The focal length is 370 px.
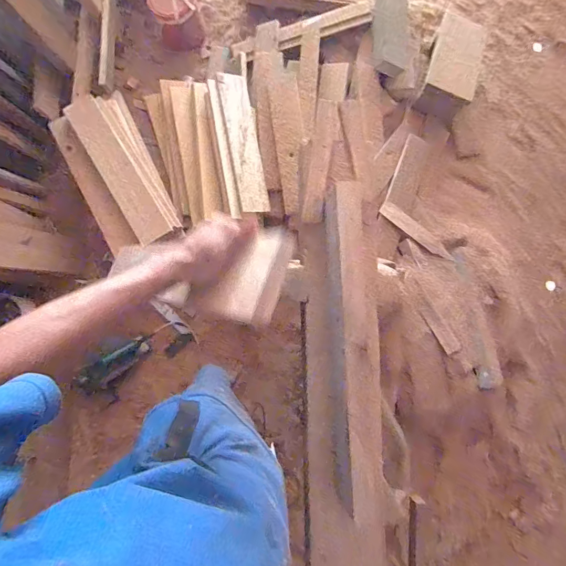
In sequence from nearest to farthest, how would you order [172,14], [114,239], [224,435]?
[224,435]
[114,239]
[172,14]

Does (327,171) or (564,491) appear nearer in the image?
(327,171)

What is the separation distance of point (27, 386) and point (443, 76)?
1.72 metres

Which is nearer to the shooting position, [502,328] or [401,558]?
[401,558]

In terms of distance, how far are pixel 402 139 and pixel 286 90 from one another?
0.55 meters

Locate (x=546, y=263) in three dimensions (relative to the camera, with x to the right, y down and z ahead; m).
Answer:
(1.224, -0.089, 1.710)

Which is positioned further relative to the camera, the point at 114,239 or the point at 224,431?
the point at 114,239

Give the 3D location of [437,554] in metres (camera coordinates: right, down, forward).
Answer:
(0.624, 1.094, 1.487)

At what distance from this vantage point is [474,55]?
1.43 m

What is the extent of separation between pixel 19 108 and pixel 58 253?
1.702 feet

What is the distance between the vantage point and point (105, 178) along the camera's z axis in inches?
47.07

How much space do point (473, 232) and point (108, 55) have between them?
1.58 meters

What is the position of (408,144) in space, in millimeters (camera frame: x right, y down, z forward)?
(518, -572, 1518)

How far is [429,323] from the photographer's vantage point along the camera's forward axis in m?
1.38

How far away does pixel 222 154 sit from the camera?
4.385 feet

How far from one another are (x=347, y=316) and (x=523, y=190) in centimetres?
164.8

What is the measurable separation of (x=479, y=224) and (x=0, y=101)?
5.954 ft

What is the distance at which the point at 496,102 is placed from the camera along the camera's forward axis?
5.657 feet

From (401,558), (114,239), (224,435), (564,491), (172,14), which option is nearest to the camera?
(224,435)

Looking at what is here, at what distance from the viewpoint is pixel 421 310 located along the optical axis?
4.567ft

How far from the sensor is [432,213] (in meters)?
1.51

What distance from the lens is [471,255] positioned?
1484mm

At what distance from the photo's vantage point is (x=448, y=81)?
147.8cm
